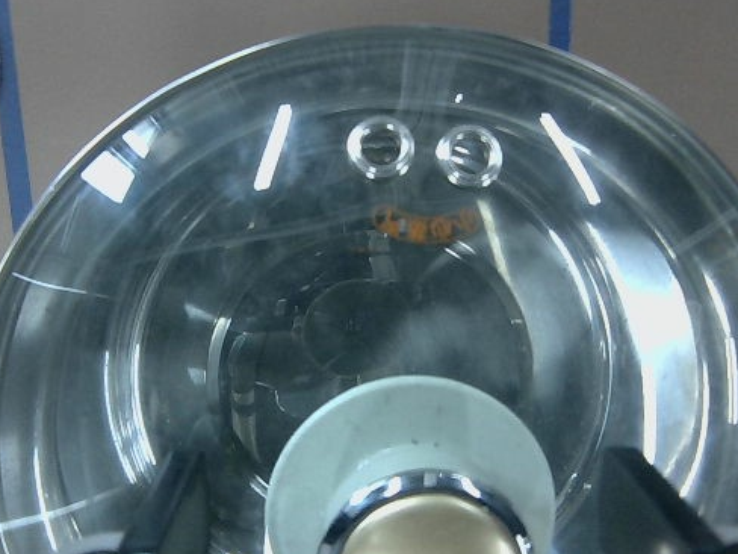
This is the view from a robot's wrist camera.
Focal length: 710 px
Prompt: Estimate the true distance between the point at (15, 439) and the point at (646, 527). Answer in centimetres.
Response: 16 cm

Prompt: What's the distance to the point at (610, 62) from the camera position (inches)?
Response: 12 in

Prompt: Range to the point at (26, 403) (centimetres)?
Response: 20 cm

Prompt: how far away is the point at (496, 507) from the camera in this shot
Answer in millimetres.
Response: 139 mm

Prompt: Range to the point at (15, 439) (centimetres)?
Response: 19 cm

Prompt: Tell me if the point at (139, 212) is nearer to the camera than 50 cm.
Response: yes

